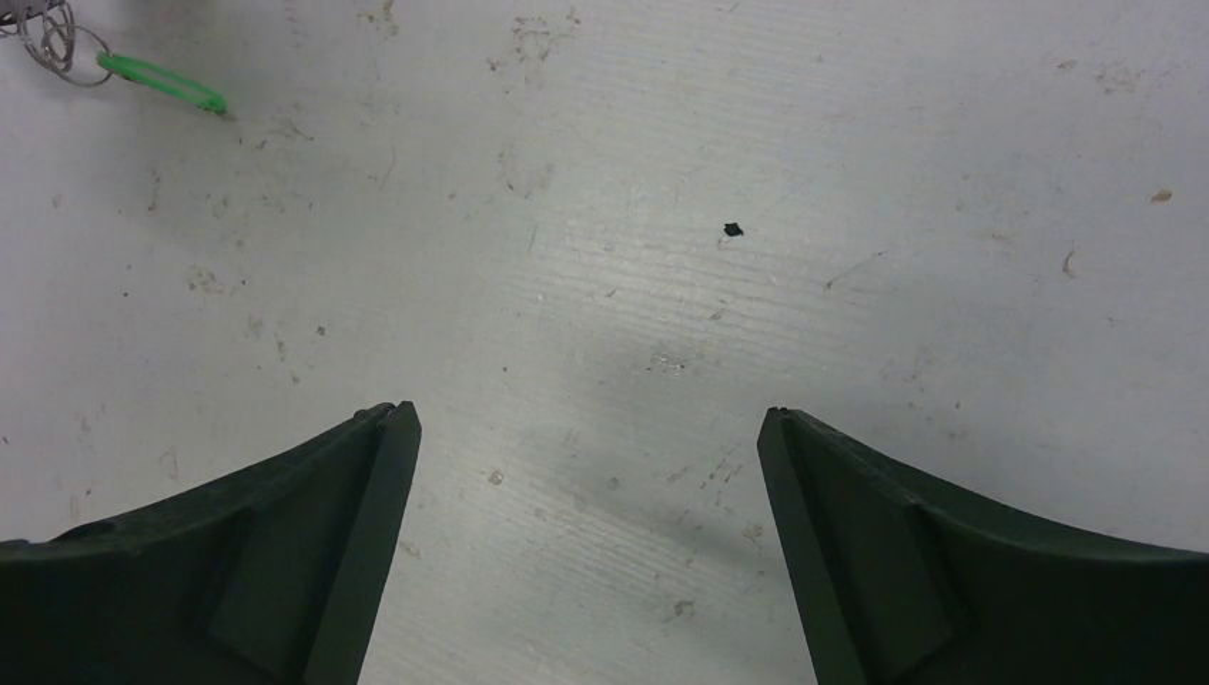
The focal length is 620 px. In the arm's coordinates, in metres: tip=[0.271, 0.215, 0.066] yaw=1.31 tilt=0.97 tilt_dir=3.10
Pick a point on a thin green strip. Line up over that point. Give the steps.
Thin green strip: at (136, 70)
Spot straight below the gripper: (643, 407)
Offset right in the image ≈ -0.234 m
Offset up in the image ≈ 0.149 m
Image right, in the arm's axes = (cos(yaw), sin(yaw)) = (cos(1.31), sin(1.31)) = (0.258, 0.966)
Image up, in the arm's axes = (-sin(yaw), cos(yaw)) = (-0.966, 0.258)
Move = offset right × image right + offset up × image up = -0.234 × (0.258, 0.966) + 0.149 × (-0.966, 0.258) = (-0.204, -0.188) m
Target = tip + move = (0.271, 0.215) + (-0.204, -0.188) = (0.067, 0.027) m
Distance to move = √((-0.204)² + (-0.188)²) = 0.277 m
Lined up before moving (within 0.02 m)? 0.277 ≥ 0.02, so no
